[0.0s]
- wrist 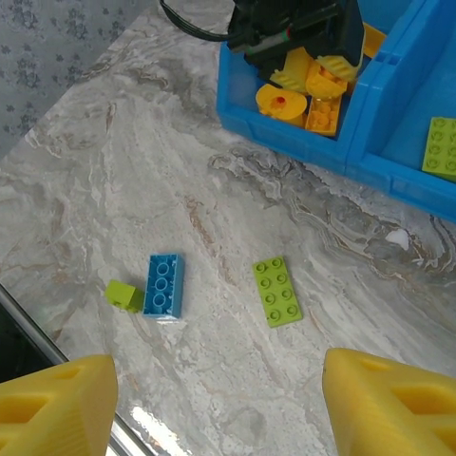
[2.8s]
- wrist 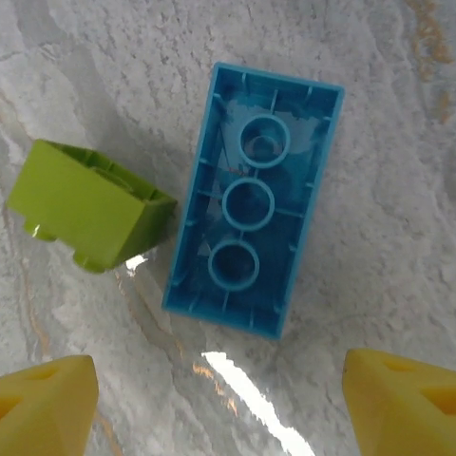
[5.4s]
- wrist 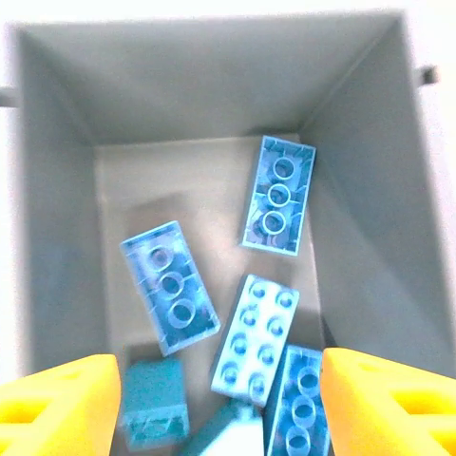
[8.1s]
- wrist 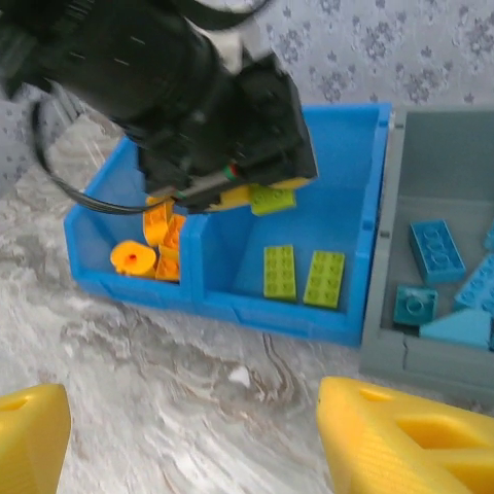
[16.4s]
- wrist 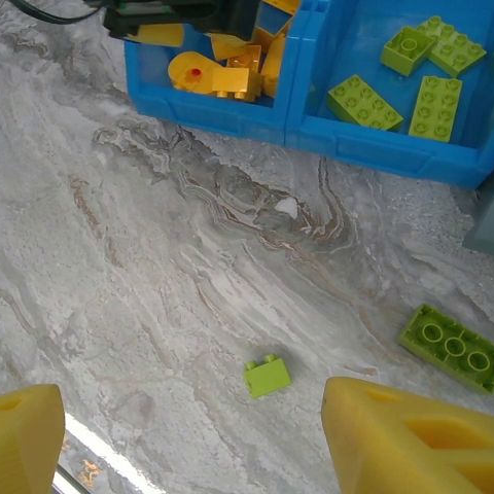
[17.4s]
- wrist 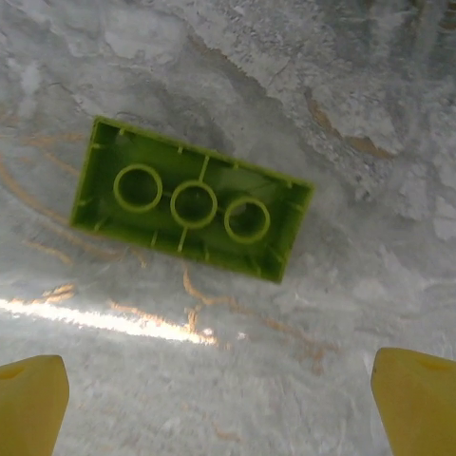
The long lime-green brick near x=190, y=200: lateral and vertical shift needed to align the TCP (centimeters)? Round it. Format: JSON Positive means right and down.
{"right_cm": -1, "down_cm": -3}
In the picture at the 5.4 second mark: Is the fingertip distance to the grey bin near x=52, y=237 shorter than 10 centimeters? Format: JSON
{"estimate": true}
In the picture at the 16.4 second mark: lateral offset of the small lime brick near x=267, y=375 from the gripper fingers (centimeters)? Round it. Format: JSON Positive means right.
{"right_cm": 6}
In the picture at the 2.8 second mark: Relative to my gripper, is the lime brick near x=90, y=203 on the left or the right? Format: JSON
{"estimate": "left"}
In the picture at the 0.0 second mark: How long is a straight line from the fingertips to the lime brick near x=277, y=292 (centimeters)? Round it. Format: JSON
{"estimate_cm": 26}
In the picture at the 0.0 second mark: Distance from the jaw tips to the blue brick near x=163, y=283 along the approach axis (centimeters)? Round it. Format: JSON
{"estimate_cm": 25}
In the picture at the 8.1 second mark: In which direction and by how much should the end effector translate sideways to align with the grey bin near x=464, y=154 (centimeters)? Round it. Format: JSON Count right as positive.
{"right_cm": 28}
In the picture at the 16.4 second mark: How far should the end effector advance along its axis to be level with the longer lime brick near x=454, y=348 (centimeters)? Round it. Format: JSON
{"estimate_cm": 16}
